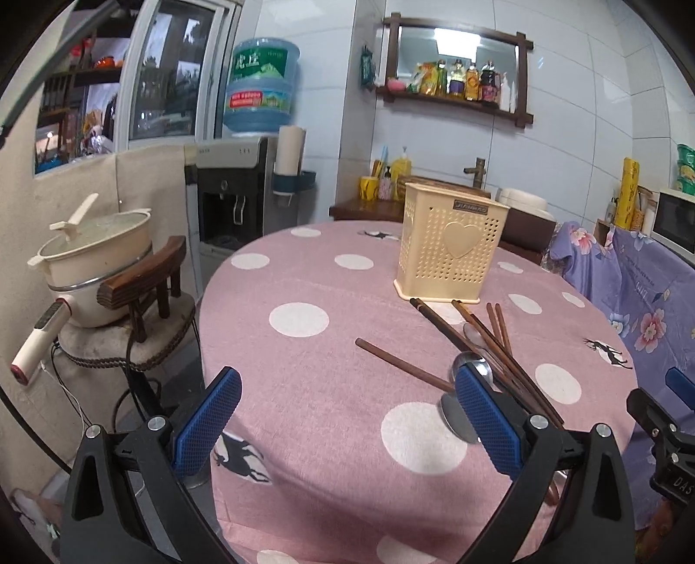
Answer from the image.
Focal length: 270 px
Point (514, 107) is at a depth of 82.8 centimetres.
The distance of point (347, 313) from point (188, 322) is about 37.1 centimetres.
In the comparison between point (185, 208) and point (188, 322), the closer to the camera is point (188, 322).
